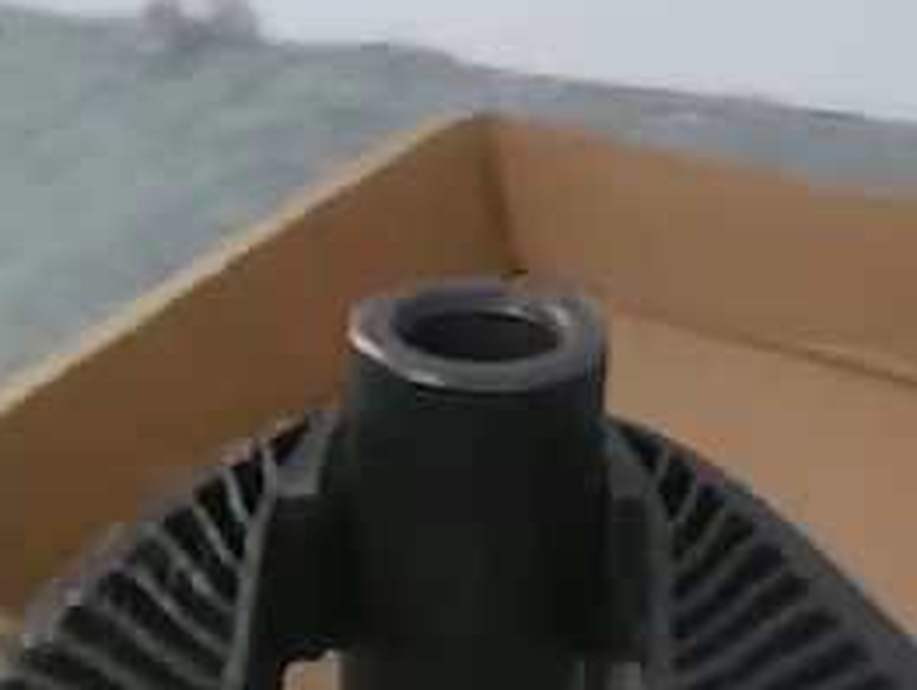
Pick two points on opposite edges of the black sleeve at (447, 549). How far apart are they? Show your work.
Actual size ≈ 2.0 cm
Endpoints: (333, 554), (610, 542)
Size in pixels = √((610 − 333)² + (554 − 542)²) = 277 px
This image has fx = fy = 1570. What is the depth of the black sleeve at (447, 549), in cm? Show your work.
Depth = focal length × actual size / size in pixels = 1570 × 2.0 / 277 = 11.3 cm
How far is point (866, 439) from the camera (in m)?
0.273
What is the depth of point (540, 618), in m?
0.115
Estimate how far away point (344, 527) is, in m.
0.117
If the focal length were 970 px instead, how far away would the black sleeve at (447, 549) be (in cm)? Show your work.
Depth = focal length × actual size / size in pixels = 970 × 2.0 / 277 = 7.0 cm
